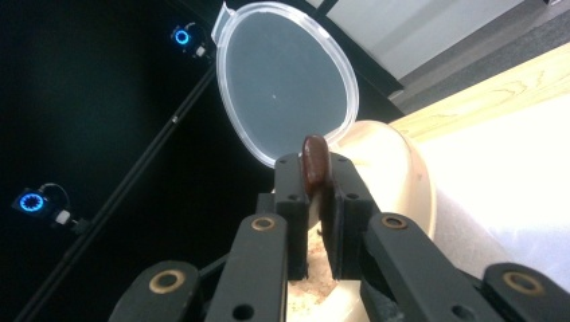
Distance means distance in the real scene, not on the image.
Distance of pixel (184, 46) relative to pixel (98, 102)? 46.2 centimeters
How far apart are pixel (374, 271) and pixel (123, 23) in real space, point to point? 149.4 centimeters
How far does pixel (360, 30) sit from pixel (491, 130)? 167.1 centimeters
